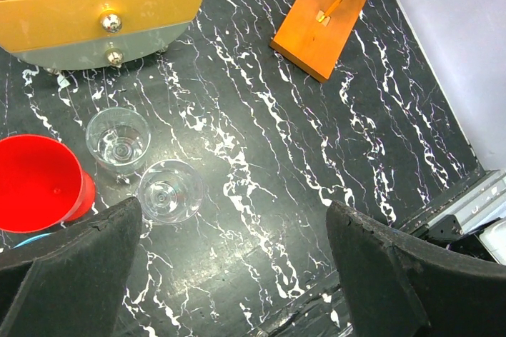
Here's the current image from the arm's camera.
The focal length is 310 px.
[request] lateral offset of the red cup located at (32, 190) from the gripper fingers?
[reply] 0.218 m to the left
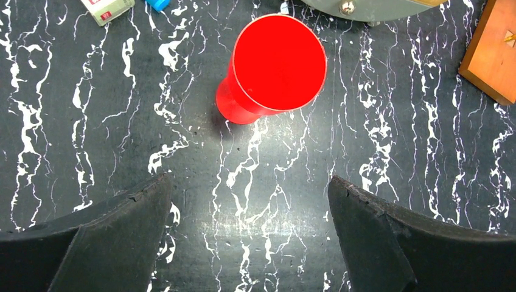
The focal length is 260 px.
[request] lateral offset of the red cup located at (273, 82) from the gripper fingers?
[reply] 0.020 m to the right
